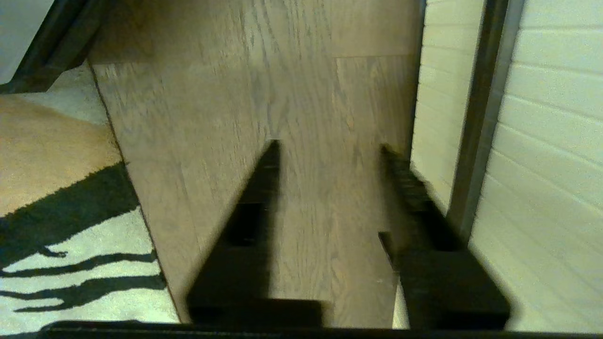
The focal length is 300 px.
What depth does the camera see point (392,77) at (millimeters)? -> 500 mm.
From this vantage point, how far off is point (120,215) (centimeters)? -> 54.2 cm.
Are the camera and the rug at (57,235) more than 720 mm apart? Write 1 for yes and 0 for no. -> 0
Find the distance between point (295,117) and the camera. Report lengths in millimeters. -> 505 mm.
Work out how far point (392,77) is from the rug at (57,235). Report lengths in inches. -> 25.7 in.
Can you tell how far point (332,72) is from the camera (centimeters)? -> 48.1 cm.
